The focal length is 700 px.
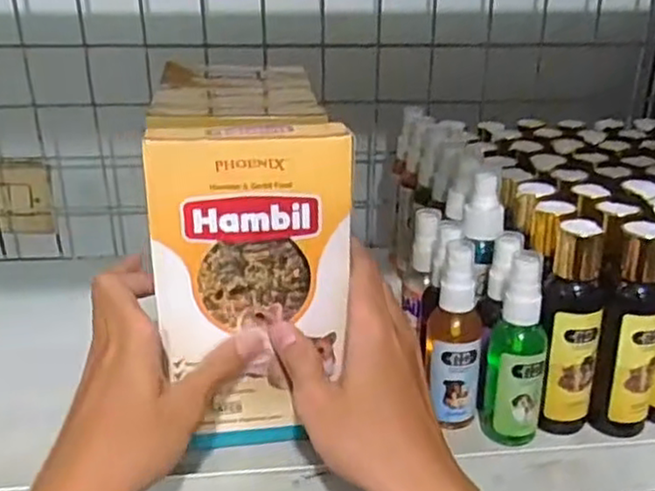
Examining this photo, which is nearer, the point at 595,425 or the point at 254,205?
the point at 254,205

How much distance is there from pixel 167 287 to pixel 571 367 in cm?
24.0

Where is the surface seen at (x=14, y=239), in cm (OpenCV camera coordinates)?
(-33.5, -0.6, 76.6)

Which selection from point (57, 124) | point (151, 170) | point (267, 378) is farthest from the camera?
point (57, 124)

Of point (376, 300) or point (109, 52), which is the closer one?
point (376, 300)

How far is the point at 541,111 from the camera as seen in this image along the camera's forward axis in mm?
695

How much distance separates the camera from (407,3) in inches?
25.42

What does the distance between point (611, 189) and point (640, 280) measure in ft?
0.291

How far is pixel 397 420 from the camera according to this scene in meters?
0.344

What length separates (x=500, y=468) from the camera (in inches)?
15.70

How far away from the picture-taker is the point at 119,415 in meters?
0.339

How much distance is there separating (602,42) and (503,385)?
0.413 meters

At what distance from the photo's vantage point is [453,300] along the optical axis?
1.371ft

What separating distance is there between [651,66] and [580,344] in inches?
15.93

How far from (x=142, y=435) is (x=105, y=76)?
420 millimetres

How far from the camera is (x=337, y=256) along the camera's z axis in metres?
0.396

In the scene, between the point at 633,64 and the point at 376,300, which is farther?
the point at 633,64

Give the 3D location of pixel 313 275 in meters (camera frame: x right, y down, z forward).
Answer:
(-0.008, 0.017, 0.398)

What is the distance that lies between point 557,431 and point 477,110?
35.8 cm

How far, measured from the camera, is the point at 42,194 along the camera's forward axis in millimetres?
743

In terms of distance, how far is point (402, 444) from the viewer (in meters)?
0.338

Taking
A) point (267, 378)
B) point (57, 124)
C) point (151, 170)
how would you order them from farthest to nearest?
point (57, 124)
point (267, 378)
point (151, 170)

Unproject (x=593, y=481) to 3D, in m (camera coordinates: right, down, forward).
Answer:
(0.156, 0.139, 0.408)
